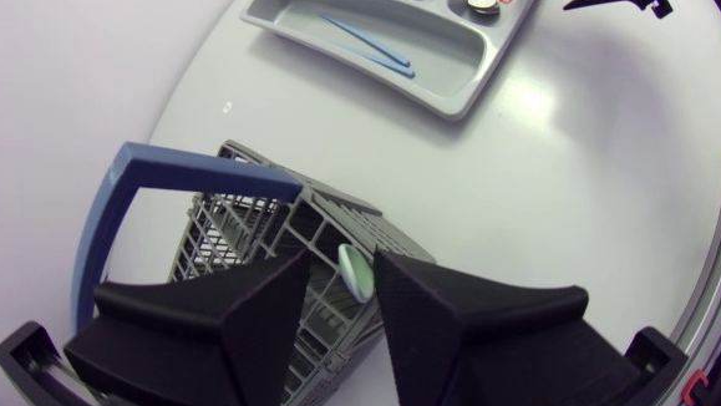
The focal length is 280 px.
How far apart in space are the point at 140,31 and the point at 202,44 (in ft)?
0.525

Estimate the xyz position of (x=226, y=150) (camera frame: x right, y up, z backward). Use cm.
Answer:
(-9.3, 3.6, -17.7)

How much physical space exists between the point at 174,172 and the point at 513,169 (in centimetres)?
22.5

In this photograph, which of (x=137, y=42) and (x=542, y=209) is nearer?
(x=542, y=209)

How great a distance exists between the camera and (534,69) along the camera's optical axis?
0.657 feet

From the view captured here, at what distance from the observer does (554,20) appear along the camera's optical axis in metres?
0.190

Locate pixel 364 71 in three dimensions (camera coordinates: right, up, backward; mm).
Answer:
(5, 118, -235)

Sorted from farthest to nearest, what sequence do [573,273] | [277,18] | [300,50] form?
[277,18] → [300,50] → [573,273]

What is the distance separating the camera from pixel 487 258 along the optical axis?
0.669 feet

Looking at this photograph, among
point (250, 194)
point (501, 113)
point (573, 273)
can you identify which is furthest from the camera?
point (501, 113)

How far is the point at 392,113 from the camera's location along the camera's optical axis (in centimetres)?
25.8

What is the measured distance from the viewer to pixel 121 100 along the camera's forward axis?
1.378 feet

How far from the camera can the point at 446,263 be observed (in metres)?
0.218

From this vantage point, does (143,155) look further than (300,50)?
No

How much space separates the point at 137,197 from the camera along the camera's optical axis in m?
0.510

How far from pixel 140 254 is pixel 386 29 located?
0.626 meters

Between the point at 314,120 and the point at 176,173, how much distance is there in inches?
8.85

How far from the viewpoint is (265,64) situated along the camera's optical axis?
358 millimetres

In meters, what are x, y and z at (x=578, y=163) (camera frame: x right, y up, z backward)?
(0.178, 0.027, -0.177)

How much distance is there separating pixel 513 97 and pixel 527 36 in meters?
0.075

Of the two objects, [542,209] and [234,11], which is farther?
[234,11]

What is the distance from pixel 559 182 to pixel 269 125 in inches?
12.61

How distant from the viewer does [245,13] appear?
0.319 m
